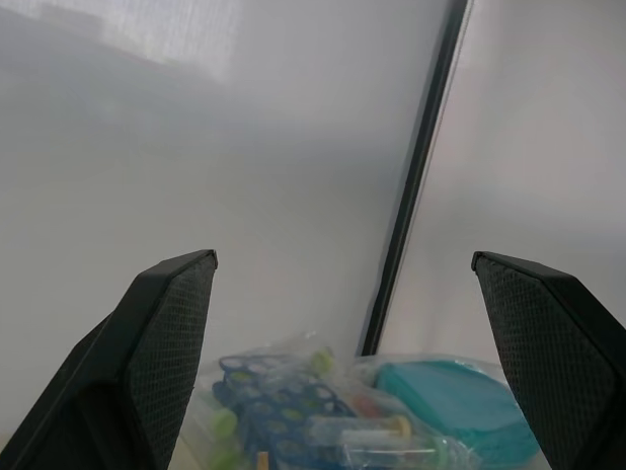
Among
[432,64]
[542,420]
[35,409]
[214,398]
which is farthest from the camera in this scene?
[432,64]

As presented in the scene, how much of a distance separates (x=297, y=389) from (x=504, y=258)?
461 mm

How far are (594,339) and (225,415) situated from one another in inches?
18.50

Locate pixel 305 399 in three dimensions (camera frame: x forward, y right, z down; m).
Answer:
(0.494, -0.010, 0.203)

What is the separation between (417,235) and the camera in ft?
3.312

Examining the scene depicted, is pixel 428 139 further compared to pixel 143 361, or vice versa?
pixel 428 139

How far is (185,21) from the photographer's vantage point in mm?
621

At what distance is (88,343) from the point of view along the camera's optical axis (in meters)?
0.064

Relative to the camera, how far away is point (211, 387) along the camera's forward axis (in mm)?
513

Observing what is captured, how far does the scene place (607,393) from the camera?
6.2cm

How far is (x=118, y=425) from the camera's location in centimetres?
6.2

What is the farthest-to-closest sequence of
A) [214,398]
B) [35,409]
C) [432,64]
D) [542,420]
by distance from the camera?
[432,64]
[214,398]
[542,420]
[35,409]

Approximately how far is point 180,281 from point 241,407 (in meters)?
0.439

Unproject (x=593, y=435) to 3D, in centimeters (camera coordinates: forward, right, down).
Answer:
(6.4, 4.5, 3.2)

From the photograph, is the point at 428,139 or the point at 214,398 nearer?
the point at 214,398

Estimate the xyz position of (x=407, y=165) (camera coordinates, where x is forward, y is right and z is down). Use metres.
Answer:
(0.951, 0.222, -0.164)

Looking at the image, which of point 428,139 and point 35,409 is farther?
point 428,139

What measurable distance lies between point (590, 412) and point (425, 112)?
0.952 metres

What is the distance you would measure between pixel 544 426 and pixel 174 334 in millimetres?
73

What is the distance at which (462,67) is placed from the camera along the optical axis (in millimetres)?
911

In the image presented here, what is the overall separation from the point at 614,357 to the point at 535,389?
2.1 cm

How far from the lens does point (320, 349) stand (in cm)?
58.8

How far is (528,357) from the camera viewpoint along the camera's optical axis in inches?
3.23
